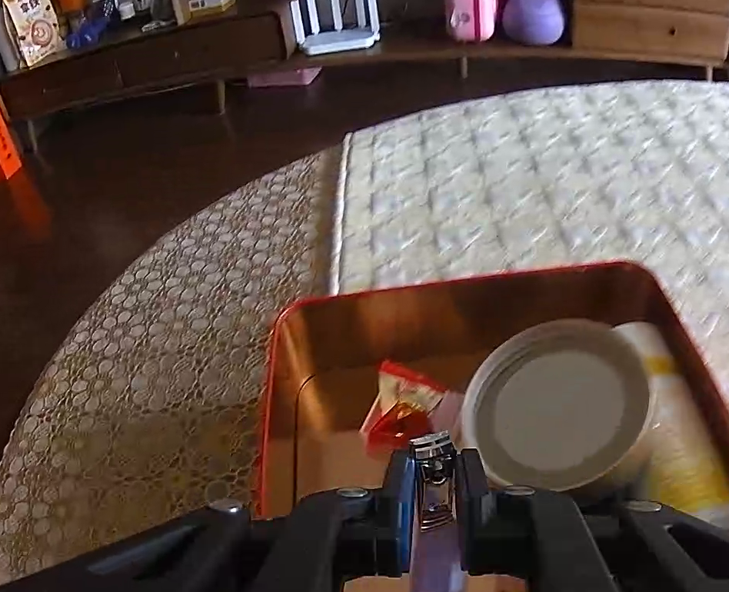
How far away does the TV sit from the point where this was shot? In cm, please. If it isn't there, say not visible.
not visible
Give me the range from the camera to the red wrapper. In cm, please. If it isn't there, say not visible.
~25.0 centimeters
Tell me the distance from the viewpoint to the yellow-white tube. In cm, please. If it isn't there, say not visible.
~19.6 centimeters
